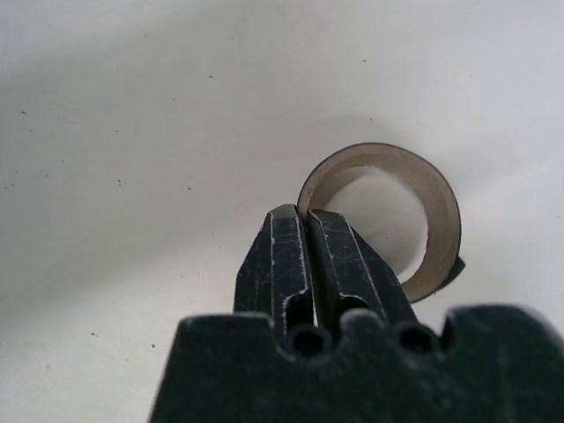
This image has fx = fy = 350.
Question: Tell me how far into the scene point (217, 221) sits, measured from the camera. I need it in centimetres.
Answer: 11.5 centimetres

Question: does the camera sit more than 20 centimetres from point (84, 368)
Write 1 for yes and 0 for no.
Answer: 0

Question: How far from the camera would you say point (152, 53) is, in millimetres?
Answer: 120 millimetres

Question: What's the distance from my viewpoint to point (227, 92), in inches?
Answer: 4.8 inches

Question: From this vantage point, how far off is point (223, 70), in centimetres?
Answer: 12.3 centimetres

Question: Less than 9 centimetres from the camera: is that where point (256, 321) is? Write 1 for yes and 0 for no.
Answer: 1

